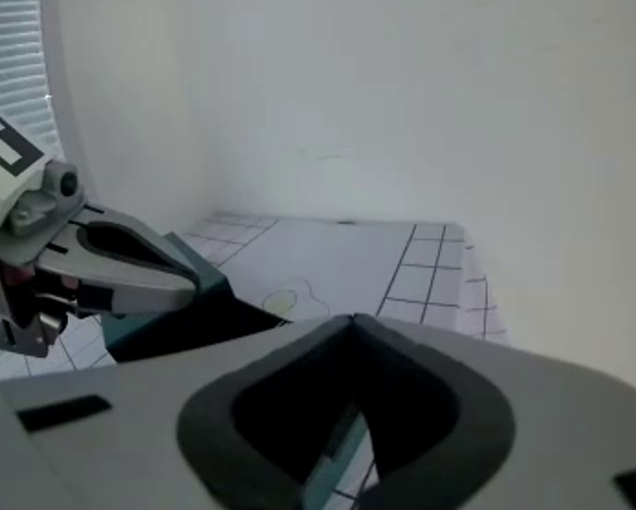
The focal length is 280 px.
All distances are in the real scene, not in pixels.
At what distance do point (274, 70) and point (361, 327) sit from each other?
49.2 centimetres

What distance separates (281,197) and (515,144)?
1.479 ft

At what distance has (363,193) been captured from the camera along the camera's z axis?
476 millimetres

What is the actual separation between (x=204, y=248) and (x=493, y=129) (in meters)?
0.56

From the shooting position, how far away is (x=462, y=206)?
1.305ft

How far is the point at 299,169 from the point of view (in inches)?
20.41

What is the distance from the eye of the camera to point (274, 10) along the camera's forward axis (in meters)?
0.36

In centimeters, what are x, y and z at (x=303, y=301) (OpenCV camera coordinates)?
(-1.9, 6.0, 36.4)

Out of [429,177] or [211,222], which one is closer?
[429,177]

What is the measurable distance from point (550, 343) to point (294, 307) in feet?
1.64

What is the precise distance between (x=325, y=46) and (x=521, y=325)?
2.028 ft

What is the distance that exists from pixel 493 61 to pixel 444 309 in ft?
1.08

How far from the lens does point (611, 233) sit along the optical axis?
295 millimetres

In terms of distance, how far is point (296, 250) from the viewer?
0.48 meters

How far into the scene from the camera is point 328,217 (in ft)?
1.78

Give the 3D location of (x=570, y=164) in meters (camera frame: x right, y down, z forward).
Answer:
(0.355, -0.109, 0.280)

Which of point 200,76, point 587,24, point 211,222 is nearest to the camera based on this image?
point 587,24

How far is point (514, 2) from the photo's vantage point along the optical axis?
0.20 meters

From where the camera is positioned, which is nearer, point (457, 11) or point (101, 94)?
point (457, 11)

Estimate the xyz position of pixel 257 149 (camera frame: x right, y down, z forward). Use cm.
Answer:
(-13.0, -21.4, 54.5)

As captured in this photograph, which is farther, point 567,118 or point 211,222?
point 211,222

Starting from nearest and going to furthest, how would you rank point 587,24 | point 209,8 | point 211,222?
point 587,24
point 209,8
point 211,222

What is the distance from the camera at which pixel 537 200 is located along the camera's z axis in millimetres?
332
